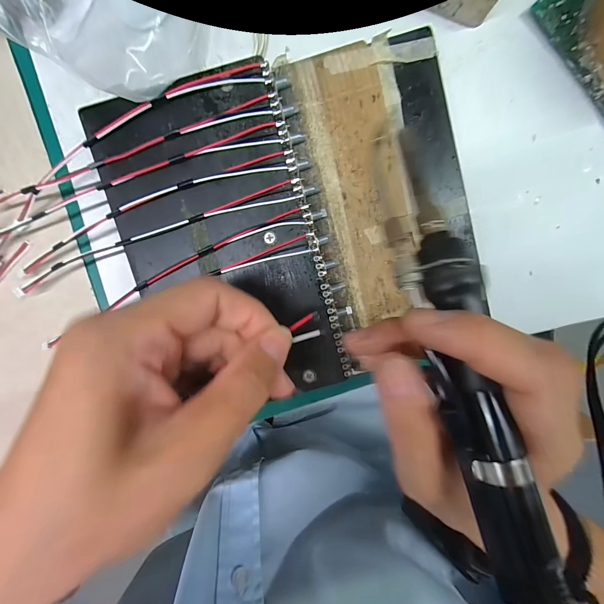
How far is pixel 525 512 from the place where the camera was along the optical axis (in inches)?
3.88

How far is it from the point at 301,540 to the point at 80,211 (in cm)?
29.2

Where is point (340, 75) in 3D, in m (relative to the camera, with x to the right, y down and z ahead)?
(0.025, -0.146, 0.188)

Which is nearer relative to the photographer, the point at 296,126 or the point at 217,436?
the point at 217,436

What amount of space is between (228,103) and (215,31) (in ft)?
0.193

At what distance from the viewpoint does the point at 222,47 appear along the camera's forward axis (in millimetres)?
194

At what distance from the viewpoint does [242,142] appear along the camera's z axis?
0.178m

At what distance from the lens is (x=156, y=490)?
0.301 feet

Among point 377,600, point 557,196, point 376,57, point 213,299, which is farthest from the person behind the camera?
point 557,196

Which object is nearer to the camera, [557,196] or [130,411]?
[130,411]

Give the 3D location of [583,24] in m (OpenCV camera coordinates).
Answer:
(0.186, -0.183, 0.193)

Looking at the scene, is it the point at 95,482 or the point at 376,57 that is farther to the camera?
the point at 376,57

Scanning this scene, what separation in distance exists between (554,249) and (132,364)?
0.276m

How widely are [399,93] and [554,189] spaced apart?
13.2 centimetres

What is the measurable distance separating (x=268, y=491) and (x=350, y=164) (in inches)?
10.29

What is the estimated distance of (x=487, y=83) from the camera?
204mm

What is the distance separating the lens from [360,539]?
208 mm

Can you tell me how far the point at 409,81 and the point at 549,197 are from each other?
13.0 centimetres

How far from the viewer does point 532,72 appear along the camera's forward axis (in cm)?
20.0

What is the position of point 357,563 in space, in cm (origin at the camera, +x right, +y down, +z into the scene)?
(3.6, 17.2, 19.2)

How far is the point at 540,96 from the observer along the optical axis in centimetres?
20.2

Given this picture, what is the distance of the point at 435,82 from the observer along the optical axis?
0.629 feet

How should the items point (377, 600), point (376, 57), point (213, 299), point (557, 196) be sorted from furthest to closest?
1. point (557, 196)
2. point (376, 57)
3. point (377, 600)
4. point (213, 299)
